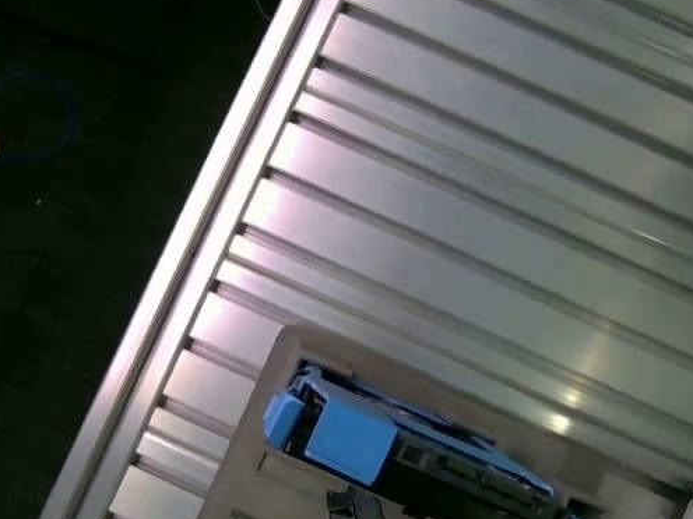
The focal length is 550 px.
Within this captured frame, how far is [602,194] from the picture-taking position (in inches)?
14.19

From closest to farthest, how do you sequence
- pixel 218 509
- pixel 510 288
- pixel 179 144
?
1. pixel 218 509
2. pixel 510 288
3. pixel 179 144

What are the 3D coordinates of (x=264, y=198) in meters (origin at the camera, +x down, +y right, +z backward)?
(-0.038, -0.052, -0.350)

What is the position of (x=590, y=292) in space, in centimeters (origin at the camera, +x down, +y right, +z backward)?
(2.1, 15.3, -35.4)

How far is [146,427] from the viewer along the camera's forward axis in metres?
0.335

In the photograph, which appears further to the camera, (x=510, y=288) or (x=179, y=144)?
(x=179, y=144)

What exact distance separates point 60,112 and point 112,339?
0.495 m

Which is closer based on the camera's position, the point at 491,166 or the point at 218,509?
the point at 218,509

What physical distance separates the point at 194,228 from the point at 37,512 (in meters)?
1.044

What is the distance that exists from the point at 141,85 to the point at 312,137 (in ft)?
3.106

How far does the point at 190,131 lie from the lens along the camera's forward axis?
114.5 centimetres

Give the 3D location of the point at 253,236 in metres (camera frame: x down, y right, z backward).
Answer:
(-0.015, -0.059, -0.350)

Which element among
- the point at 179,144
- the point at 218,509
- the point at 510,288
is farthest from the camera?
the point at 179,144

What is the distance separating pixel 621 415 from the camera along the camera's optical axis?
34.8 cm

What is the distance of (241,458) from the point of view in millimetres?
325

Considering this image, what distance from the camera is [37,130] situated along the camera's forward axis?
3.756 feet

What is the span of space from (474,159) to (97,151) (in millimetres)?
1004

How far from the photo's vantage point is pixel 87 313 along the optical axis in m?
1.107

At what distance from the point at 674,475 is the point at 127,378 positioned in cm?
34.7

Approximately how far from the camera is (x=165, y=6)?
1.178 m

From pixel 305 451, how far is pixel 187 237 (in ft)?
0.646

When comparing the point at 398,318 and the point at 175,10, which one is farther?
the point at 175,10

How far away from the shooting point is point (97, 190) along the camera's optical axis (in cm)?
113.4
